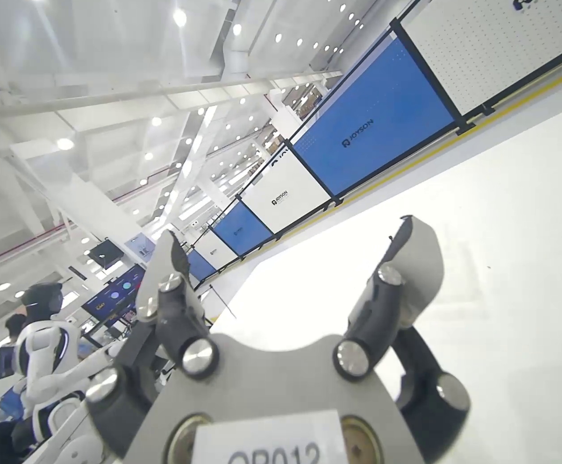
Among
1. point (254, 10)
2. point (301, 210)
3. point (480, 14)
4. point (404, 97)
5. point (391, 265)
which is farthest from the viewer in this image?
point (254, 10)

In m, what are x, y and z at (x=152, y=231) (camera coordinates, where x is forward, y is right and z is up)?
(5.374, -3.294, 0.040)

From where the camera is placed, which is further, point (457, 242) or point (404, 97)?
point (404, 97)

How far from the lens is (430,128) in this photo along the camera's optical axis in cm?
153.4

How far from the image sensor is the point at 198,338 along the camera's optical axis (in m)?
0.068

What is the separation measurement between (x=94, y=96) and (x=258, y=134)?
127.06 inches

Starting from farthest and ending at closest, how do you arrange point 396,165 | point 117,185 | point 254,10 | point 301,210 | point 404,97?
1. point 117,185
2. point 254,10
3. point 301,210
4. point 396,165
5. point 404,97

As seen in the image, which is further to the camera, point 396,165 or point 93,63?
point 93,63

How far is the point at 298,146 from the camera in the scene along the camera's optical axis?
7.148 feet

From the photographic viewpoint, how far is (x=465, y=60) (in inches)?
42.32

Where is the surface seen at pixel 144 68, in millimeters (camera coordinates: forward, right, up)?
(3231, -2244, 2722)

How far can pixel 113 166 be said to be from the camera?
4098mm

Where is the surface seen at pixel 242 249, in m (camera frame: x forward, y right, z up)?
(3.743, -0.680, -0.301)

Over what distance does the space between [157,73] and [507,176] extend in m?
4.841

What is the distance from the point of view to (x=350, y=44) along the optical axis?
15.191 ft

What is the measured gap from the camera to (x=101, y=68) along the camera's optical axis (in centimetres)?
289.5

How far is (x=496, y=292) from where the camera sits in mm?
200

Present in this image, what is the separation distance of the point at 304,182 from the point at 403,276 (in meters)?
2.448

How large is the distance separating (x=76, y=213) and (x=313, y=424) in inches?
173.88

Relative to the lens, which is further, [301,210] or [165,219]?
[165,219]

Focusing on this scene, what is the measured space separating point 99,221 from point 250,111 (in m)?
4.009

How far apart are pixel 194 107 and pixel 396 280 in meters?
4.911

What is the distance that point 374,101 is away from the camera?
1.598 m
